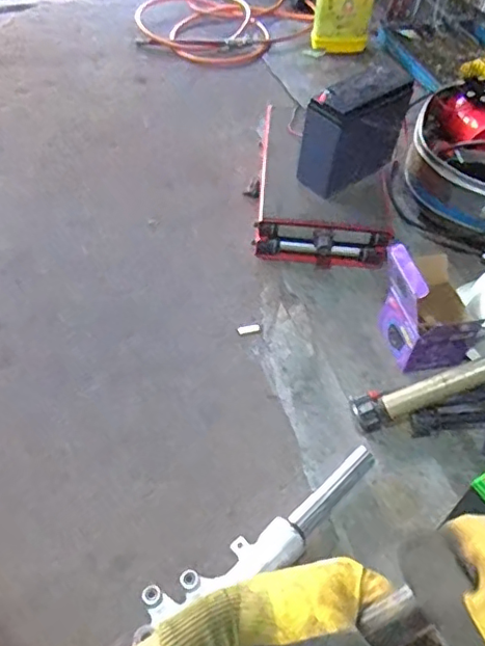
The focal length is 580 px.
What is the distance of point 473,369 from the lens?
798 mm

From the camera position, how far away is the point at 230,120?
1.303m

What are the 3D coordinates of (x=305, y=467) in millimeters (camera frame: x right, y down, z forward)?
(86, 197, 797)

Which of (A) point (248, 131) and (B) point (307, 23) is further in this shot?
(B) point (307, 23)

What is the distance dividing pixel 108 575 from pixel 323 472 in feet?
0.999

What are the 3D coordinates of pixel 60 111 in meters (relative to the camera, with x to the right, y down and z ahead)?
(-0.417, -0.485, 1.306)

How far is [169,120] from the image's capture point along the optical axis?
128.0 cm

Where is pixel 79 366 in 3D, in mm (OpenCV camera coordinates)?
(-250, 66, 883)

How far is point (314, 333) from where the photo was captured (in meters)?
0.944

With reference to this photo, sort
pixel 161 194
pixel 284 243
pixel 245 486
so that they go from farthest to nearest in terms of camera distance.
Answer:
pixel 161 194 > pixel 284 243 > pixel 245 486

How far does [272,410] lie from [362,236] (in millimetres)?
360

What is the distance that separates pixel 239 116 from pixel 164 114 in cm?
17.1

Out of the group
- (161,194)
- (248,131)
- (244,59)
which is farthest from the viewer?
(244,59)

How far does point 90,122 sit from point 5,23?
0.588 m

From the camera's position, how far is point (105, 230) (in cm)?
109.3

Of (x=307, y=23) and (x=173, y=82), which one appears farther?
(x=307, y=23)

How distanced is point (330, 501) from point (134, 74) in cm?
114.6

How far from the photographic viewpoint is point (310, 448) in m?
0.820

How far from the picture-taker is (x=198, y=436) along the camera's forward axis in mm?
827

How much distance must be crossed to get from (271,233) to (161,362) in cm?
29.8

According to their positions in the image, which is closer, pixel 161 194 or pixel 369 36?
pixel 161 194

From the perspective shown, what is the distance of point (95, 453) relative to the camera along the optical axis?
2.628 feet

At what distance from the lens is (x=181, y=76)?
1423mm
